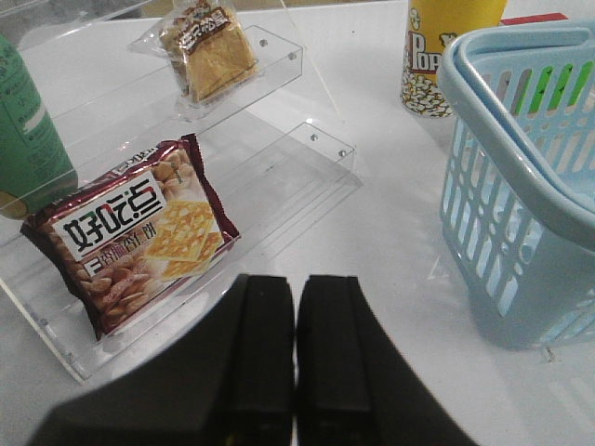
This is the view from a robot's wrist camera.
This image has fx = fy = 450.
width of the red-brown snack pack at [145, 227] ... 137 millimeters
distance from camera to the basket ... 324 millimeters
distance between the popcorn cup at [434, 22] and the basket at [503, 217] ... 282 millimeters
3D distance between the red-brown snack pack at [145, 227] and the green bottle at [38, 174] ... 84 millimeters
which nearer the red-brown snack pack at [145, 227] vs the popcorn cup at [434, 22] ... the red-brown snack pack
